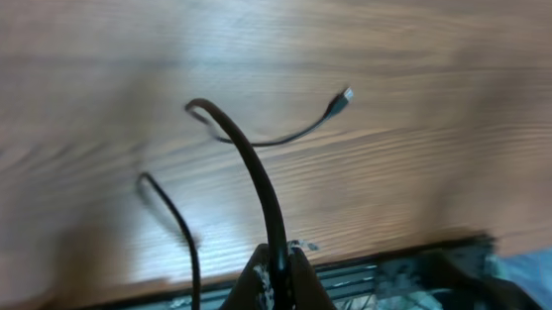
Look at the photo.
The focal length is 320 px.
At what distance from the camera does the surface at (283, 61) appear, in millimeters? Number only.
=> 393
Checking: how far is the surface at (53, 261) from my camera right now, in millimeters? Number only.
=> 380
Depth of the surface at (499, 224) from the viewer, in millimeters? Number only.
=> 581
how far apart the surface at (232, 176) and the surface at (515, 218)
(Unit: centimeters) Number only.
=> 54.4
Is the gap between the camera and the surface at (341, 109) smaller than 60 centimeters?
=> Yes
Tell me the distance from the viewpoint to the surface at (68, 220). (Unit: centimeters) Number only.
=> 37.2
